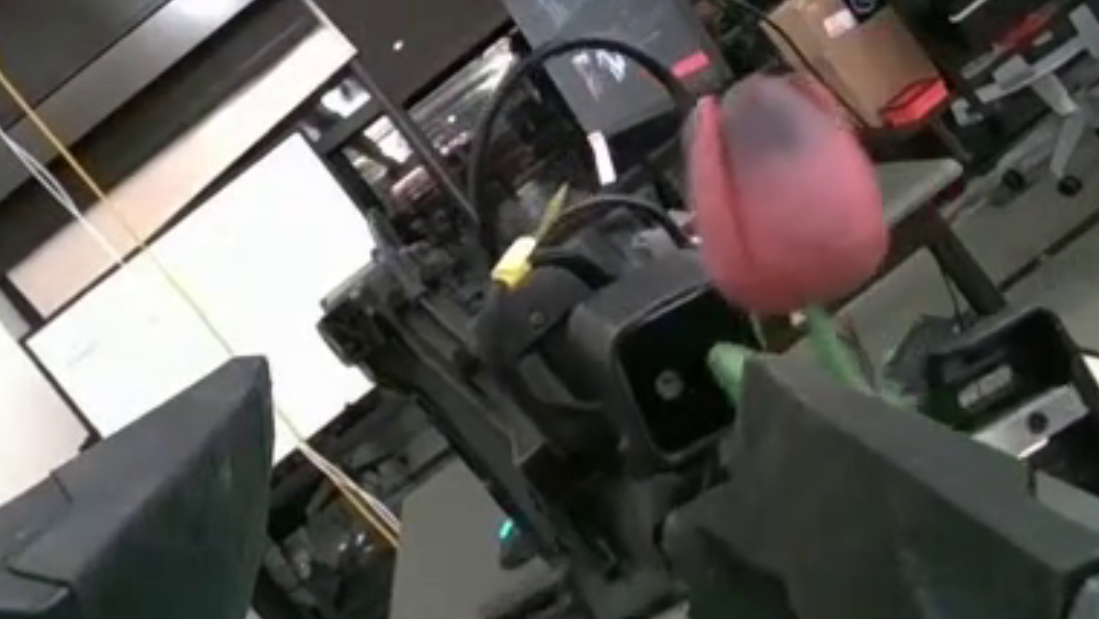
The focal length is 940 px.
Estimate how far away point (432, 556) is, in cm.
119.3
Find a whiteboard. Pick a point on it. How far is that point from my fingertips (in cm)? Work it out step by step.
Where the fingertips would meet: pixel (528, 393), depth ≈ 10.9 cm
Whiteboard: pixel (276, 244), depth ≈ 323.3 cm
Ahead = object depth − fingertip depth = 323.3 − 10.9 = 312.4 cm
Right of the fingertips ≈ -56.4 cm
Down from the fingertips ≈ 2.0 cm
Distance = √(ahead² + right² + down²) = √(312.4² + (-56.4)² + 2.0²) = 317.5 cm
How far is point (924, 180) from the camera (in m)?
0.932
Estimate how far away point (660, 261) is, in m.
0.282
